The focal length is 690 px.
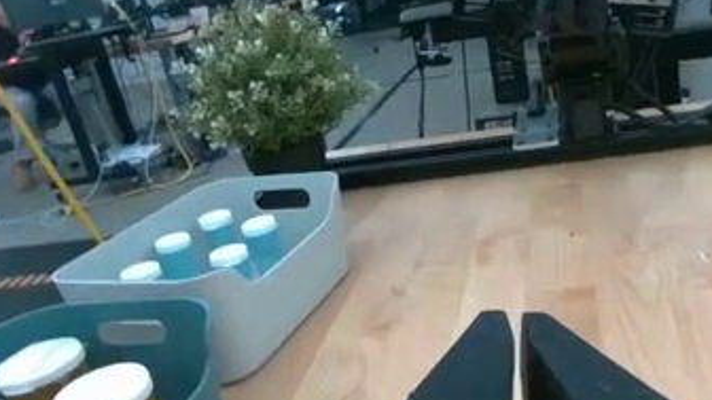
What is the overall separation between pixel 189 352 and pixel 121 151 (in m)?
4.174

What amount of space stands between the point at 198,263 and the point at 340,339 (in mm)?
150

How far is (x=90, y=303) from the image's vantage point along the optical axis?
1.380ft

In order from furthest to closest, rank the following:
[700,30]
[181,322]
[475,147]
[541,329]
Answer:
[700,30], [475,147], [181,322], [541,329]

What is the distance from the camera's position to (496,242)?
56.7 cm

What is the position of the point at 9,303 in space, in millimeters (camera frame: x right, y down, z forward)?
(-1448, 445, 3116)

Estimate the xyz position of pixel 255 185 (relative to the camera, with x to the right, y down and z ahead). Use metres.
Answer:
(-0.084, -0.012, 0.611)

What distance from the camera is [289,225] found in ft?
1.973

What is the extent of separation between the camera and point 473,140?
0.791 meters

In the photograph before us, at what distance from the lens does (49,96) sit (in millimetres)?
4426

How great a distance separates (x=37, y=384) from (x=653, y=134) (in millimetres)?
589

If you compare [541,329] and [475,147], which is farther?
[475,147]

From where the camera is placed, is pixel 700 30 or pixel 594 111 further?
pixel 700 30

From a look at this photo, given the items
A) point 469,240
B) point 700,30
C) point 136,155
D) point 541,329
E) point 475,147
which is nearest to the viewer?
point 541,329

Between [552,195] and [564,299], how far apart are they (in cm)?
20.2

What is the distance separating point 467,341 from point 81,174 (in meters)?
4.588

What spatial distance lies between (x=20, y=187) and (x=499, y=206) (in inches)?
195.55

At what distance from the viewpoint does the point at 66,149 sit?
14.812 feet

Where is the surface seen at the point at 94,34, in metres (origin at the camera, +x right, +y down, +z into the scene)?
(-1.465, -0.937, 4.188)

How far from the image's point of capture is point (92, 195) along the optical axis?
13.691 feet

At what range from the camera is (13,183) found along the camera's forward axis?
5.074 meters

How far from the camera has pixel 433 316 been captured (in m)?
0.475

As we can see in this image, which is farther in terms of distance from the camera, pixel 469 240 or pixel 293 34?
pixel 293 34
